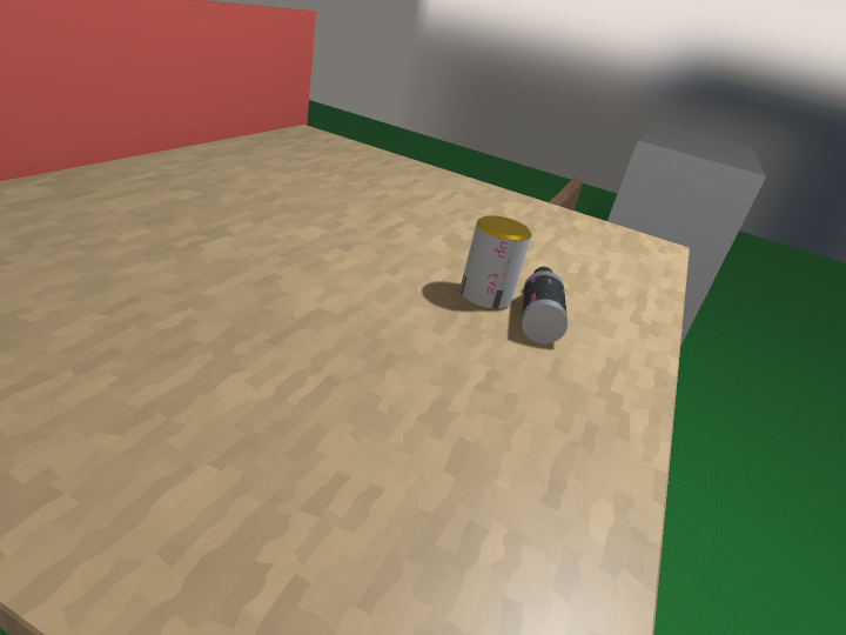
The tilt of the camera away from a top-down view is 60 degrees.
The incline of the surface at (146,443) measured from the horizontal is 0 degrees.
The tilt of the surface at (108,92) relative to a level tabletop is 90 degrees.
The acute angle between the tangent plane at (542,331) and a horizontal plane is 90 degrees.
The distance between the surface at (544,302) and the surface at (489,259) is 3.6 inches.
